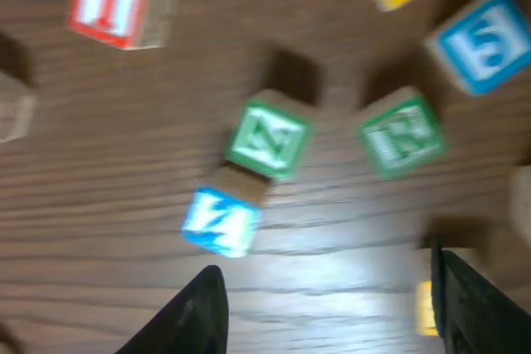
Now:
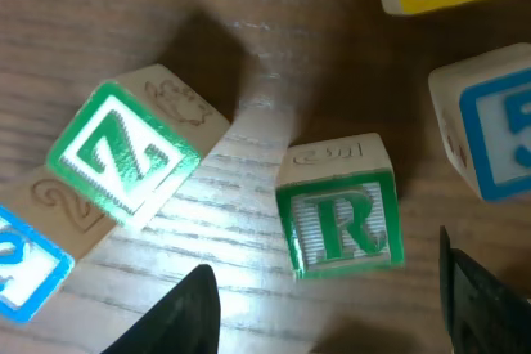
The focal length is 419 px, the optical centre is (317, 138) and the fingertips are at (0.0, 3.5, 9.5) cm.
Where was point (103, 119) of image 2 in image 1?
[252, 121]
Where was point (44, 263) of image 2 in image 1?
[244, 215]
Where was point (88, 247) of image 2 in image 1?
[262, 202]
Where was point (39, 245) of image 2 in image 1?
[238, 205]
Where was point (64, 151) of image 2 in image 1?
[233, 146]
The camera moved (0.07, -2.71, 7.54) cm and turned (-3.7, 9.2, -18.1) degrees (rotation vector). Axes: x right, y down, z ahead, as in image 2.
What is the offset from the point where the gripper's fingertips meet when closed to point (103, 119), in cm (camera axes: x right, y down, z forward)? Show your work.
Match in image 1: (252, 121)
Lens distortion: small
Corrected for the turn = (252, 121) rotated by (3.7, -9.2, 18.1) degrees = (195, 62)
Parallax in x = 195 − 103 = 92 px
Pixels from centre = 195 − 317 = -122 px
Depth = (focal length × move right − pixels from centre × move ahead) ÷ parallax = (419 × 0.07 − (-122) × 7.54) ÷ 92 = (29.33 − (-919.88)) ÷ 92 = 949.21 ÷ 92 = 10.3 cm
Right of the camera = (x − centre x) × depth ÷ focal length = (103 − 317) × 10.3 ÷ 419 = -5.3 cm
Down from the camera = (y − centre y) × depth ÷ focal length = (119 − 138) × 10.3 ÷ 419 = -0.5 cm
Offset = (right, down, depth) − fingertips = (-5.3, -0.5, 10.3) − (0.0, 3.5, 9.5) = (-5.3, -4.0, 0.8) cm
Would the fingertips close on that exact spot? no
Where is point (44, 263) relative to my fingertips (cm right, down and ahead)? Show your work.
Match in image 1: (244, 215)
Lens distortion: small
Corrected for the turn = (244, 215) rotated by (3.7, -9.2, 18.1) degrees = (157, 152)
Parallax in x = 157 − 44 = 113 px
Pixels from centre = 157 − 317 = -160 px
Depth = (focal length × move right − pixels from centre × move ahead) ÷ parallax = (419 × 0.07 − (-160) × 7.54) ÷ 113 = (29.33 − (-1206.4)) ÷ 113 = 1235.73 ÷ 113 = 10.9 cm
Right of the camera = (x − centre x) × depth ÷ focal length = (44 − 317) × 10.9 ÷ 419 = -7.1 cm
Down from the camera = (y − centre y) × depth ÷ focal length = (263 − 138) × 10.9 ÷ 419 = 3.3 cm
Offset = (right, down, depth) − fingertips = (-7.1, 3.3, 10.9) − (0.0, 3.5, 9.5) = (-7.1, -0.2, 1.4) cm
Would the fingertips close on that exact spot? no
